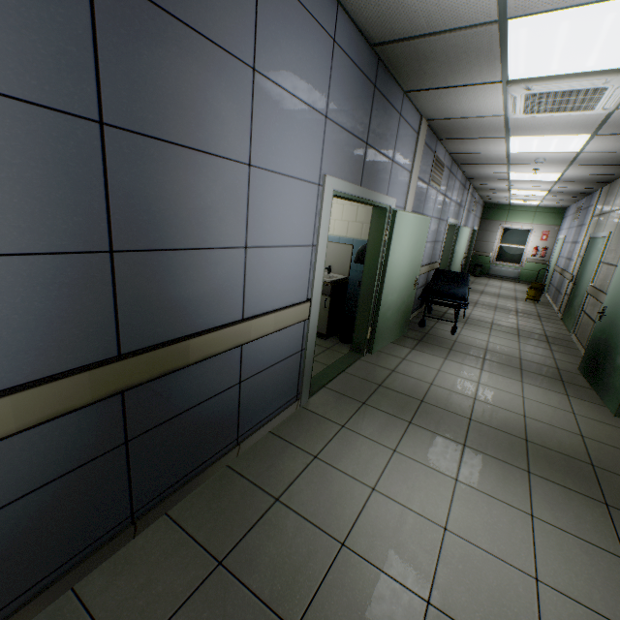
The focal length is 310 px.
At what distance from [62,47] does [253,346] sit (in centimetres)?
176

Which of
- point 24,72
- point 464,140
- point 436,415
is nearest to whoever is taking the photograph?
point 24,72

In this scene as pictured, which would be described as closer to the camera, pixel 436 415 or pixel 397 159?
pixel 436 415

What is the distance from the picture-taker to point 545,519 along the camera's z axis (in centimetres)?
218

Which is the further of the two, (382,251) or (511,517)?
(382,251)

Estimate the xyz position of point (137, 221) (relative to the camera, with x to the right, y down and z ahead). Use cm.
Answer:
(-77, -39, 138)

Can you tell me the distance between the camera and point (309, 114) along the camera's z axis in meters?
2.21

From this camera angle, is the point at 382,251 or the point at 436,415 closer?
the point at 436,415

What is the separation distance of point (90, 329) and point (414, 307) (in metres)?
6.30

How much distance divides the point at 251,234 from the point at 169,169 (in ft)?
2.13

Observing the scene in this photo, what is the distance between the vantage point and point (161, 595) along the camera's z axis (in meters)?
1.53

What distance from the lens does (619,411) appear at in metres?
3.54

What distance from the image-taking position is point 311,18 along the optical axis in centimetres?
200

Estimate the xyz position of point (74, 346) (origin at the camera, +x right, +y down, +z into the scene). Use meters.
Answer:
(-0.98, 0.15, 1.29)

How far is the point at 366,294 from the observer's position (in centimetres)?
431

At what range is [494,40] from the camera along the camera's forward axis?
2377 millimetres

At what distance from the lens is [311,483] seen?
2.26 meters

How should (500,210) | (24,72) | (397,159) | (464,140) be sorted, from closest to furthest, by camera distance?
(24,72) < (397,159) < (464,140) < (500,210)

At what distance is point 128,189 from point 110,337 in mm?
657

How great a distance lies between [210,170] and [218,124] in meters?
0.24

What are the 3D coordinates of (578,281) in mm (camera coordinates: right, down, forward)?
(6341, -674, 7312)

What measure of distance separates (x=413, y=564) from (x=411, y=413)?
1.58m

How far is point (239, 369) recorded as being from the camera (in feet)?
7.33
